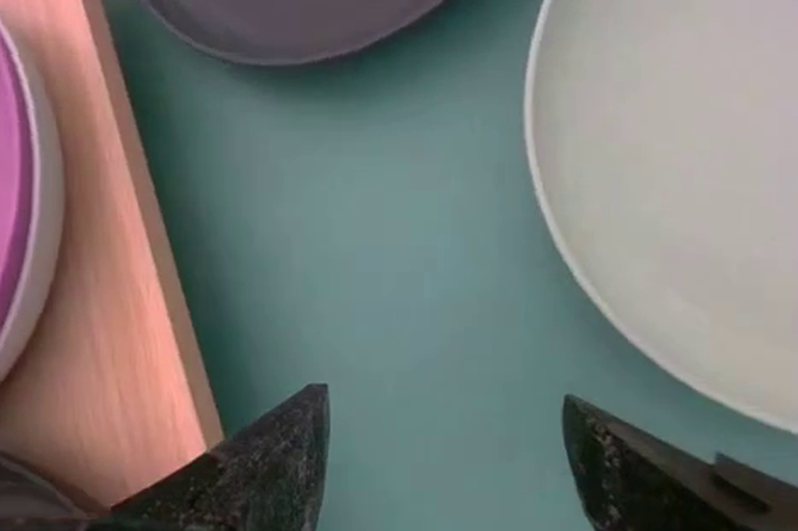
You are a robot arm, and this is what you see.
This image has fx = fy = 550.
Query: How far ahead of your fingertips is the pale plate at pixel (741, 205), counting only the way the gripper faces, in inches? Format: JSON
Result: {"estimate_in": 2.9}
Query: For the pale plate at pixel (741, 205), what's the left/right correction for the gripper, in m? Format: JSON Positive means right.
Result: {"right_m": 0.100}
